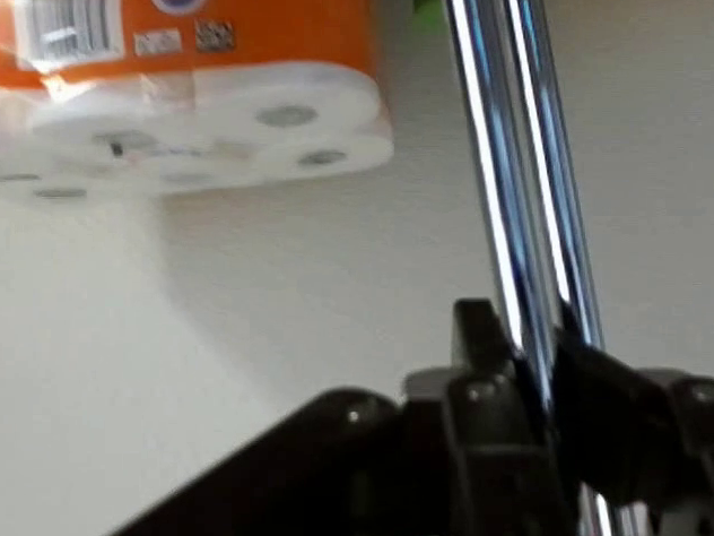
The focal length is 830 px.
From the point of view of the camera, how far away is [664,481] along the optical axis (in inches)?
3.91

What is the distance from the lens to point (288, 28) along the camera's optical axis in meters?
0.468

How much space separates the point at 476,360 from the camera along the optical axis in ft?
0.469

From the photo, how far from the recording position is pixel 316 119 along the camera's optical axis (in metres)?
0.528

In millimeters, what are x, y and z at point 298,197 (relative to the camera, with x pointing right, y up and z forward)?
(-58, 70, 820)

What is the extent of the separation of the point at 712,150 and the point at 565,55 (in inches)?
6.69

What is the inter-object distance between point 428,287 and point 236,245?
19.5 cm

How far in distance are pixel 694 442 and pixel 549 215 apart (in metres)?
0.058

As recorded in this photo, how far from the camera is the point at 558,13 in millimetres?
842

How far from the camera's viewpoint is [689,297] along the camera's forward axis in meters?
0.795

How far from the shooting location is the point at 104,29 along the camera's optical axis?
0.479 m

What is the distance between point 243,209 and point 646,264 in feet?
1.303

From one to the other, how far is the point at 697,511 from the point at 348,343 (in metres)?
0.711

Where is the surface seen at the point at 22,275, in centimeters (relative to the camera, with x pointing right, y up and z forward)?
(-34.5, -0.8, 84.9)

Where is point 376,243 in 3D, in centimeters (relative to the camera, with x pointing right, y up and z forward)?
(1.9, 2.4, 80.8)

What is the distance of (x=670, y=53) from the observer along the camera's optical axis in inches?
32.38

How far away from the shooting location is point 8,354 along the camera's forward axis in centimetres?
84.6

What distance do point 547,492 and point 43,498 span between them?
836 millimetres

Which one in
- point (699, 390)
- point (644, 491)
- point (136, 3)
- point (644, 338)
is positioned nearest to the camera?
point (644, 491)

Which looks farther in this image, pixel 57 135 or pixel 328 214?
pixel 328 214

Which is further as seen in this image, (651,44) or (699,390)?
(651,44)

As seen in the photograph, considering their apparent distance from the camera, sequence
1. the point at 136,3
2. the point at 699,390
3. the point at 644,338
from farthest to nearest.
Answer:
the point at 644,338
the point at 136,3
the point at 699,390

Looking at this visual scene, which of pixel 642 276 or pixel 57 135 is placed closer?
pixel 57 135
